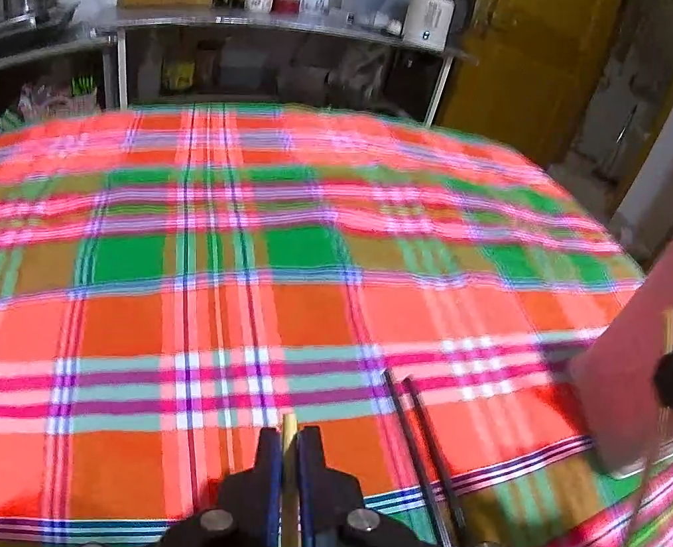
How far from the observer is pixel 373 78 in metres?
1.473

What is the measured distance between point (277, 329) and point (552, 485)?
0.183 metres

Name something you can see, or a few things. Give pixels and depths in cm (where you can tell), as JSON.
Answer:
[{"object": "plaid tablecloth", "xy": [134, 343], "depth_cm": 18.8}, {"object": "white kettle", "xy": [429, 14], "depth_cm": 106.0}, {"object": "yellow door", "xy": [538, 11]}]

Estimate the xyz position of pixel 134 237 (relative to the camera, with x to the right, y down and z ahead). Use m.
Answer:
(-0.128, -0.026, 0.240)

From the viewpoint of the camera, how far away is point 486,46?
49.88 inches

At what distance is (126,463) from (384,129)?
1.500 ft

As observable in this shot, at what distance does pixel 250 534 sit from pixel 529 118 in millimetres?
1929

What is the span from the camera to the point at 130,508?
0.429 ft

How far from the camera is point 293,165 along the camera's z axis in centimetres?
35.5

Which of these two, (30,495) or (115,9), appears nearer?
(30,495)

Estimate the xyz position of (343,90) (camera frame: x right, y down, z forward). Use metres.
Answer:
(0.041, -0.701, 1.453)

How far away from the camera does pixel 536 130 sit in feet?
5.470

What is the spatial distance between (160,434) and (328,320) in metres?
0.111

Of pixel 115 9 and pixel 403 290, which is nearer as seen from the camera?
pixel 403 290

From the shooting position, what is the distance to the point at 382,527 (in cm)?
7.2

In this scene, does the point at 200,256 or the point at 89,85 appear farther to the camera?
the point at 89,85

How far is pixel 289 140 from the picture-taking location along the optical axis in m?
0.408

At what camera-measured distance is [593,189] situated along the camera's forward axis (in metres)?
2.849
